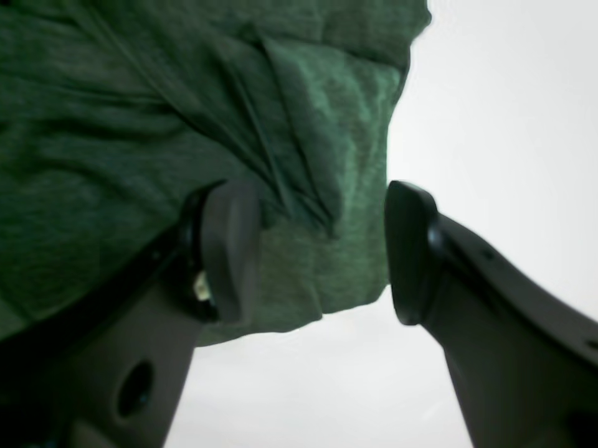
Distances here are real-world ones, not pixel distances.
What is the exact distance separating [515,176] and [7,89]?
269 mm

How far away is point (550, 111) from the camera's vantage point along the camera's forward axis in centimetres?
21.1

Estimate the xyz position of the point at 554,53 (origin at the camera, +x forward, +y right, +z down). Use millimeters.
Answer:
(192, 157, -105)

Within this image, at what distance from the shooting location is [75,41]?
114 mm

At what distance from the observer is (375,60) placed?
0.150 m

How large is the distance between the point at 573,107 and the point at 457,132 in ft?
0.320

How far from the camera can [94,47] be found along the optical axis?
4.58 inches

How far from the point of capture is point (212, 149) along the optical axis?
12.7 centimetres

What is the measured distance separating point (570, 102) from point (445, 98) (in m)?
0.105

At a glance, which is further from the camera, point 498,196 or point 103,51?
point 498,196

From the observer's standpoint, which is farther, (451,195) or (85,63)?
(451,195)

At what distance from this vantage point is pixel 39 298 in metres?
0.125

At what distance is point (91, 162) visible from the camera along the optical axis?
0.116 m

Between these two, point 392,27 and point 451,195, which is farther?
point 451,195

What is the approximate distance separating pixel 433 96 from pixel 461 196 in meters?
0.076

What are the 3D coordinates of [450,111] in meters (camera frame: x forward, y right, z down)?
(0.191, 0.089, -0.066)

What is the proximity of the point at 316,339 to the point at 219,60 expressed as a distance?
0.612 ft

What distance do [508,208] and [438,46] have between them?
138 millimetres

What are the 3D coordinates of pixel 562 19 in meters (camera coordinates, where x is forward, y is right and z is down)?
(0.183, 0.155, -0.121)

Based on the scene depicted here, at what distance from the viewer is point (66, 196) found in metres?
0.117

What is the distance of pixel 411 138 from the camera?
0.192 m
